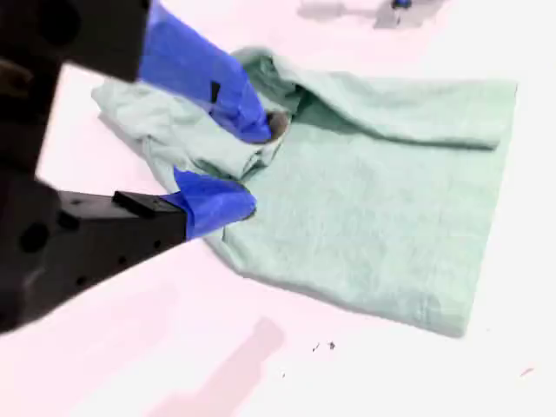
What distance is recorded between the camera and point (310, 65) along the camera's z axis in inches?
13.94

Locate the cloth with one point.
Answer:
(391,218)
